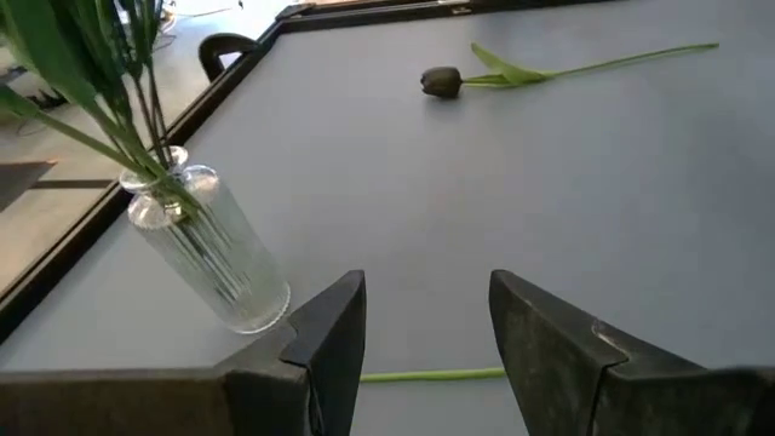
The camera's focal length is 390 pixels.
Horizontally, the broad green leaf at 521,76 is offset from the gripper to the right.
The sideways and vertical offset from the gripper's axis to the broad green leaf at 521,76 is 5.3 inches to the right and 2.3 inches up.
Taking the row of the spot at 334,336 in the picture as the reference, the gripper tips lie above it.
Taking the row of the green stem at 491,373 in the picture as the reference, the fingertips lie above it.
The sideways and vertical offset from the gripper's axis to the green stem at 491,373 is 1.9 inches to the right and 4.2 inches down.
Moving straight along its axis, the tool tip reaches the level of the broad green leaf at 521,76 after 14.6 inches.
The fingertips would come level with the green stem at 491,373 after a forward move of 3.5 inches.
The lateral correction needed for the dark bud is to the right.
